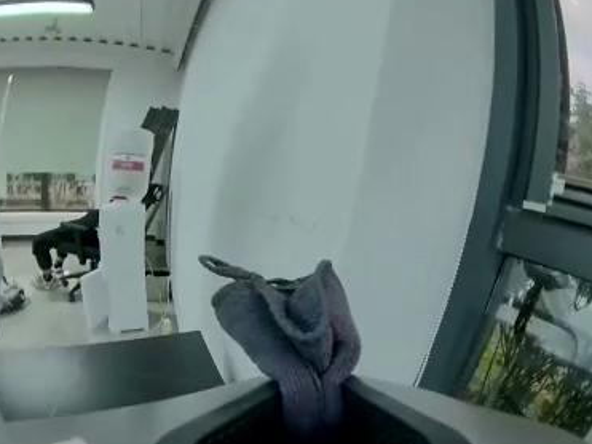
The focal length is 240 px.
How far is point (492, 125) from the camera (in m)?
0.261
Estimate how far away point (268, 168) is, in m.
0.287
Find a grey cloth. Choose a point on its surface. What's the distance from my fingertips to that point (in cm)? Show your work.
Where the fingertips would meet: pixel (305, 371), depth ≈ 10.7 cm
Grey cloth: pixel (296, 329), depth ≈ 9.6 cm
Forward = object depth − fingertip depth = 9.6 − 10.7 = -1.1 cm
Right of the fingertips ≈ -0.3 cm
Down from the fingertips ≈ -2.4 cm
Straight-line distance = √(forward² + right² + down²) = √((-1.1)² + (-0.3)² + (-2.4)²) = 2.7 cm
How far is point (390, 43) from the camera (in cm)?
14.1
